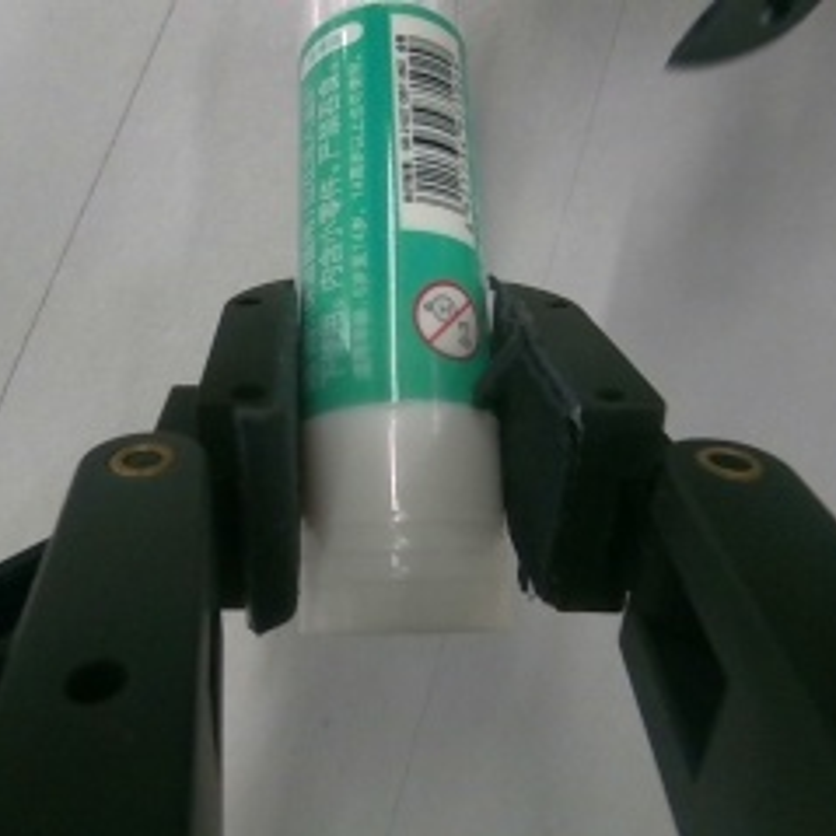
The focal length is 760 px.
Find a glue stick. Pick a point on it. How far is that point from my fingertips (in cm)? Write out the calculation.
Where the fingertips would meet: at (376, 387), depth ≈ 10.8 cm
Glue stick: at (407, 571), depth ≈ 7.6 cm
Ahead = object depth − fingertip depth = 7.6 − 10.8 = -3.2 cm
Right of the fingertips ≈ 0.2 cm
Down from the fingertips ≈ 2.0 cm
Total distance = √(ahead² + right² + down²) = √((-3.2)² + 0.2² + 2.0²) = 3.8 cm
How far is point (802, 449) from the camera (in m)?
0.149
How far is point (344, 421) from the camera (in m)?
0.080
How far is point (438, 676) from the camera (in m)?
0.137
